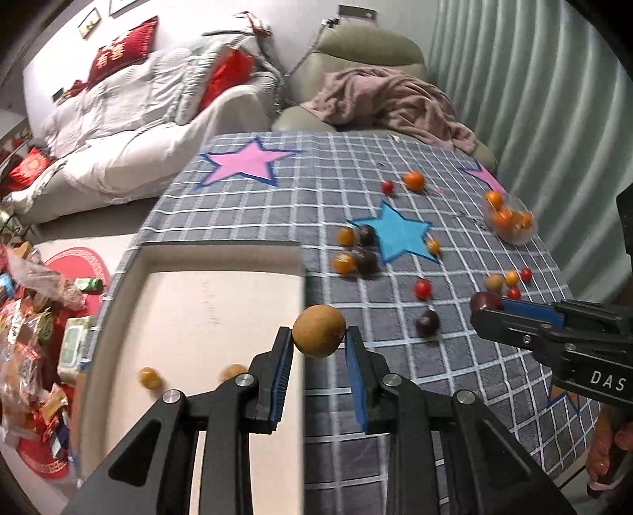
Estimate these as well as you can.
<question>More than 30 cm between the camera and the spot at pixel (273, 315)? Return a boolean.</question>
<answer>false</answer>
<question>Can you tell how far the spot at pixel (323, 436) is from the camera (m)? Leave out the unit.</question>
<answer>0.169</answer>
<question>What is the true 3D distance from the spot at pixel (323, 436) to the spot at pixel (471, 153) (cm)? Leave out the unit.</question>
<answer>108.5</answer>
